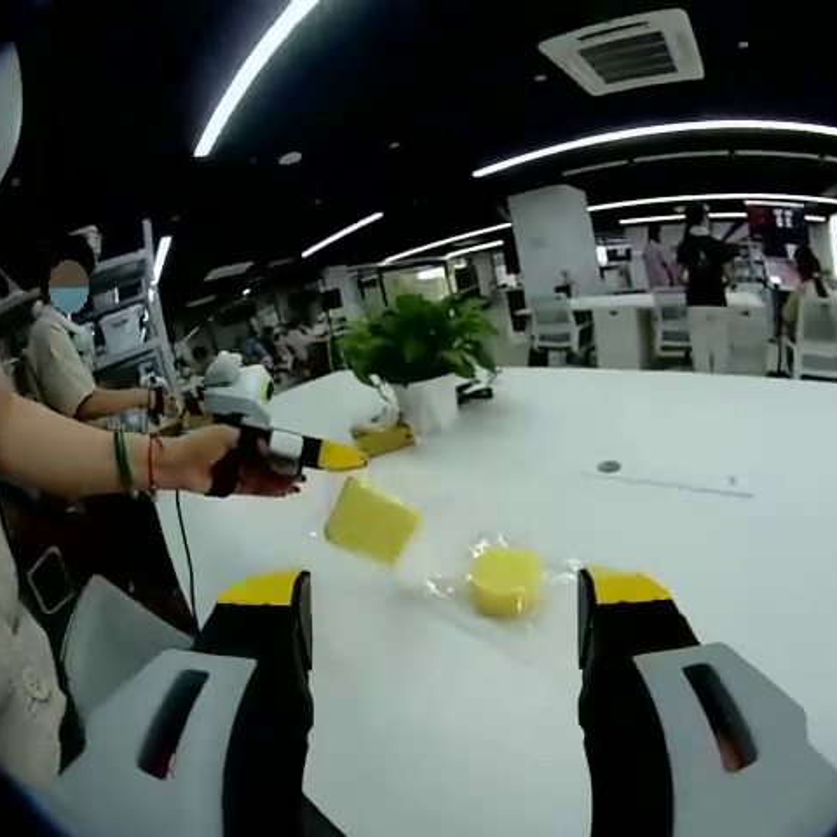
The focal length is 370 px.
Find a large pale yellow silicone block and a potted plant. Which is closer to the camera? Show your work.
Large pale yellow silicone block: at (368, 523), depth ≈ 34.3 cm
Potted plant: at (424, 340), depth ≈ 77.6 cm
Comparison: 34.3 < 77.6
Closer: large pale yellow silicone block
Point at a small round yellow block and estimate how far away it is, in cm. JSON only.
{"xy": [504, 583], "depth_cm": 33.4}
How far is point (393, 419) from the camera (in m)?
0.81
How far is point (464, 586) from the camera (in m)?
0.39
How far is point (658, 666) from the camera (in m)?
0.05
